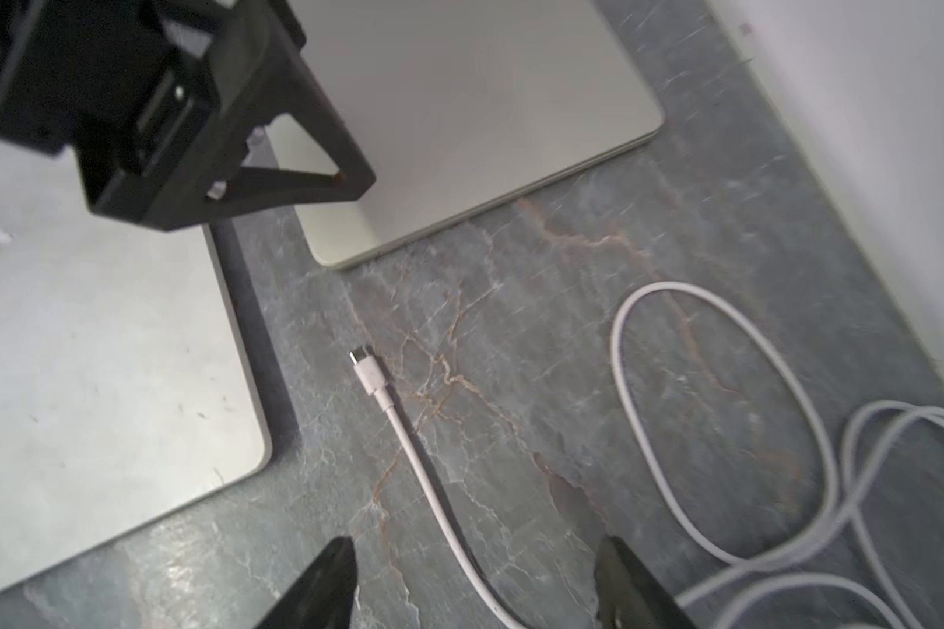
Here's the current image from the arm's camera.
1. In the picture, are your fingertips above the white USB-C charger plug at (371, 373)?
No.
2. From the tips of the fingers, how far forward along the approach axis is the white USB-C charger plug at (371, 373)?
4.2 in.
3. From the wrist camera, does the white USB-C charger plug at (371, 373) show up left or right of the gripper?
Left.
